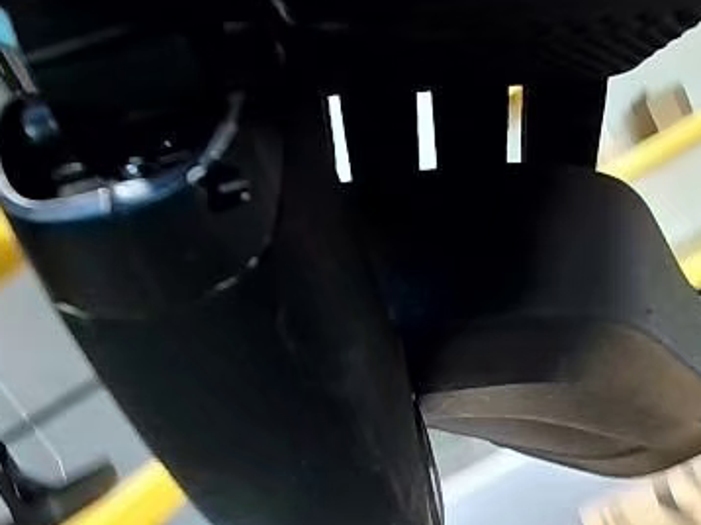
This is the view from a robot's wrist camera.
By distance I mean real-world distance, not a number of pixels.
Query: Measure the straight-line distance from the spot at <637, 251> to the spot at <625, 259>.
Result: 0.4 cm
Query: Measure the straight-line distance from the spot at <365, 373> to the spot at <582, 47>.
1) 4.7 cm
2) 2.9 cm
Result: 1
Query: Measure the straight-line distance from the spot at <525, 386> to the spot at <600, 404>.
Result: 1.7 cm
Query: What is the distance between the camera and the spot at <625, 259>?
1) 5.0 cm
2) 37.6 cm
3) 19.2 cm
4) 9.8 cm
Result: 4
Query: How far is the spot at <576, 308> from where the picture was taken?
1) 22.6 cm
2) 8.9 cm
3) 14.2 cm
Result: 2
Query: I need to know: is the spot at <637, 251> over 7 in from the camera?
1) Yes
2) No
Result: 2
